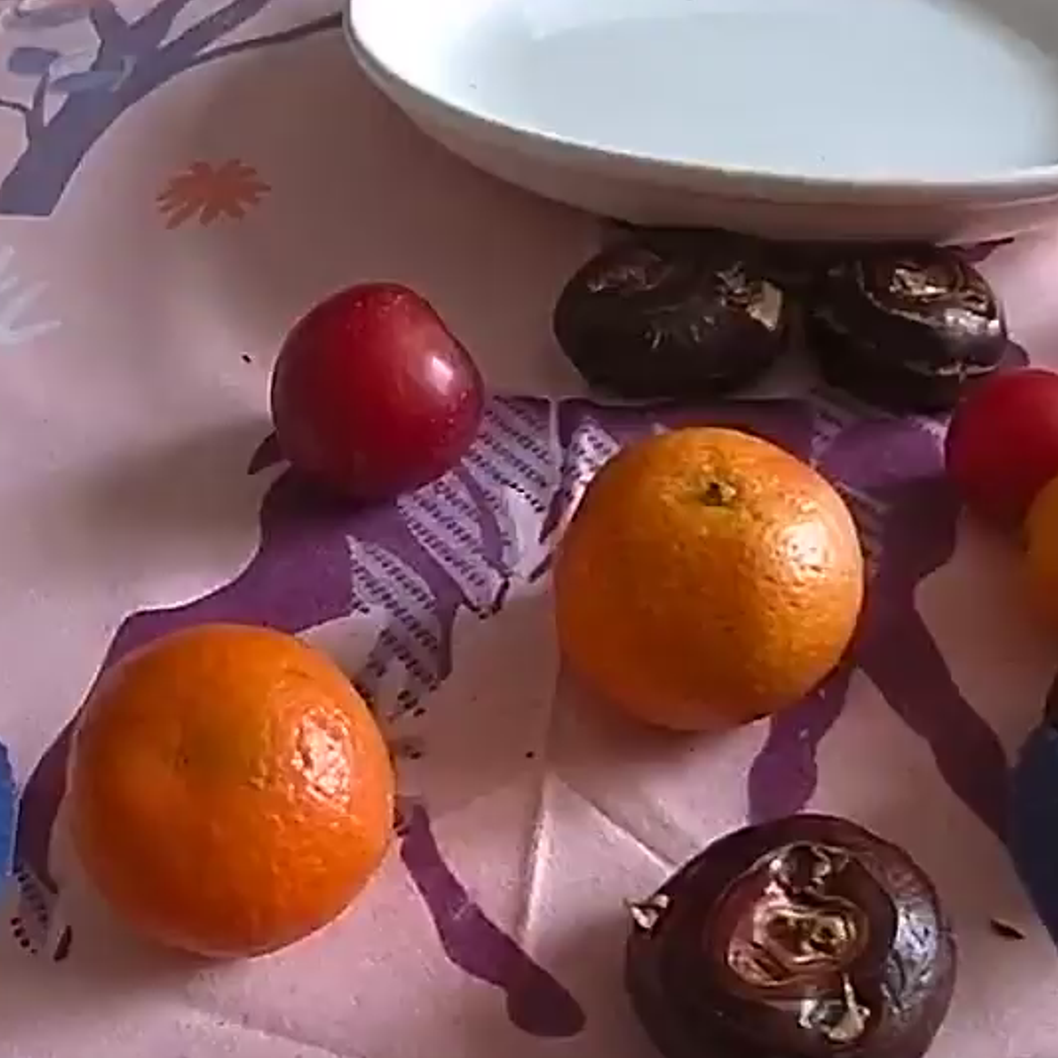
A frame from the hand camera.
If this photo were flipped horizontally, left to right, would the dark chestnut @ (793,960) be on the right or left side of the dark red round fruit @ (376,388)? left
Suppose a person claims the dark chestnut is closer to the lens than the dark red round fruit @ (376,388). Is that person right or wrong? right
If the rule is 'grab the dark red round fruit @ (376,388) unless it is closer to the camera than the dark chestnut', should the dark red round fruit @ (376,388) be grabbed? yes
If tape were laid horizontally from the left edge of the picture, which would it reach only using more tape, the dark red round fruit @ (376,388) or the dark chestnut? the dark chestnut
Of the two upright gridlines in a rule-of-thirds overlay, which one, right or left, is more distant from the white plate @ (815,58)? left
